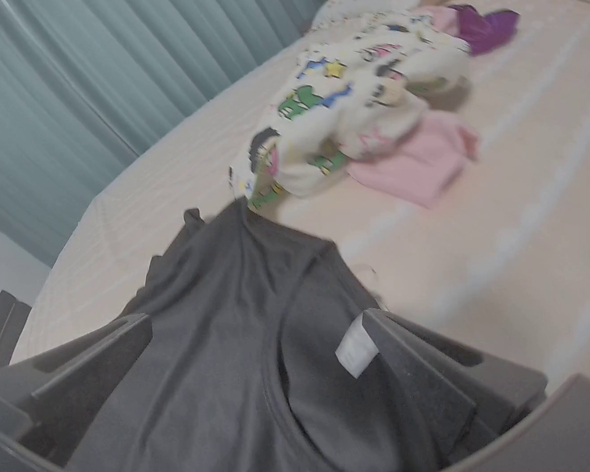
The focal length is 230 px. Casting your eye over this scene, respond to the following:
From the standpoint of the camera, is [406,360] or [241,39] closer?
[406,360]

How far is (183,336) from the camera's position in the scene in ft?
0.629

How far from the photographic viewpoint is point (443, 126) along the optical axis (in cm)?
15.5

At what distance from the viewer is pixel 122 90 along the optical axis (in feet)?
3.151

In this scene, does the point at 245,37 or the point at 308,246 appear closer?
the point at 308,246

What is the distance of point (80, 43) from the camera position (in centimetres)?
66.2

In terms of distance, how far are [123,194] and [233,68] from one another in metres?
1.028

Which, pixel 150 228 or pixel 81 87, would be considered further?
pixel 81 87

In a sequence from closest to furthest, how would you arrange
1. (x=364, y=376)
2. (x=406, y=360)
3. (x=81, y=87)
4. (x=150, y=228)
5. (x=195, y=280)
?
(x=406, y=360) < (x=364, y=376) < (x=195, y=280) < (x=150, y=228) < (x=81, y=87)

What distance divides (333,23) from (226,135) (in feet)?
2.507

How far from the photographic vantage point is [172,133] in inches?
36.44

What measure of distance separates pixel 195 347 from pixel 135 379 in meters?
0.085

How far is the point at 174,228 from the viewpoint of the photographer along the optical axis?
13.01 inches

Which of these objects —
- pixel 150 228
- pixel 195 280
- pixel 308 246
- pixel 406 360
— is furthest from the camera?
pixel 150 228

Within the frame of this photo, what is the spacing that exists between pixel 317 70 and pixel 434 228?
0.190 meters

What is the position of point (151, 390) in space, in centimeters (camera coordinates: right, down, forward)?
(-12.2, 14.7, 16.7)

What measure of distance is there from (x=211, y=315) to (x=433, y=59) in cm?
28.6

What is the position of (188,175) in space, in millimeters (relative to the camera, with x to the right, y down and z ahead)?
(-222, -124, 439)

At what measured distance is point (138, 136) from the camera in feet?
3.891

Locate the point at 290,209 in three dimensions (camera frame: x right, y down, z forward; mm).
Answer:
(-5, -27, 242)

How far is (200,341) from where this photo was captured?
0.183 meters

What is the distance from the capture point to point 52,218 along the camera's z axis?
1.296 m

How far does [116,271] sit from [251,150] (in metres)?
0.344
